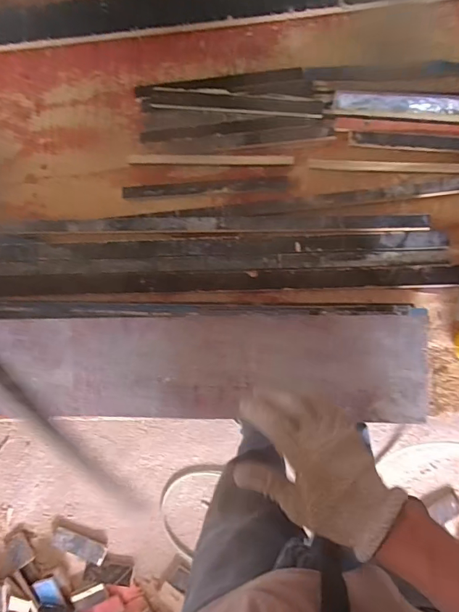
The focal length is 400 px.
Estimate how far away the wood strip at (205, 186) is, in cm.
68.6
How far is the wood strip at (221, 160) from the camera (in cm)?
69.1
